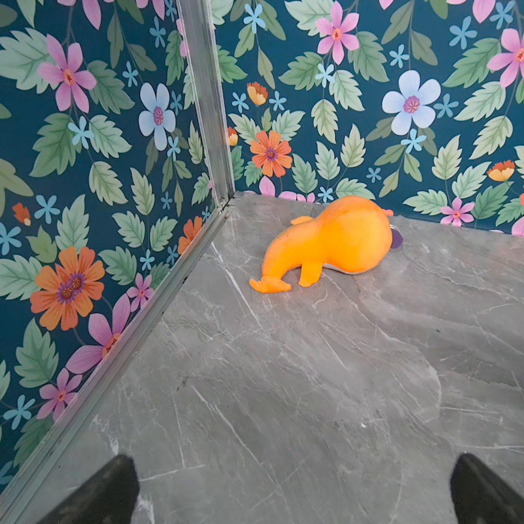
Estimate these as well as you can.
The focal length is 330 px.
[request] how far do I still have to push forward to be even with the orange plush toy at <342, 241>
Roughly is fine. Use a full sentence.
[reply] The fingertips would draw even with the orange plush toy at <342, 241> after a forward move of 381 millimetres.
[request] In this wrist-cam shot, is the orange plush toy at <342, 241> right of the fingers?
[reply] Yes
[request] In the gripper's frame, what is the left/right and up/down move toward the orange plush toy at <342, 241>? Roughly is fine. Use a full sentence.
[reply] The in-plane displacement from the gripper axis to the orange plush toy at <342, 241> amounts to 61 millimetres to the right and 70 millimetres down.
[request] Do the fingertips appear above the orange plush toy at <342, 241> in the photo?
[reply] No.
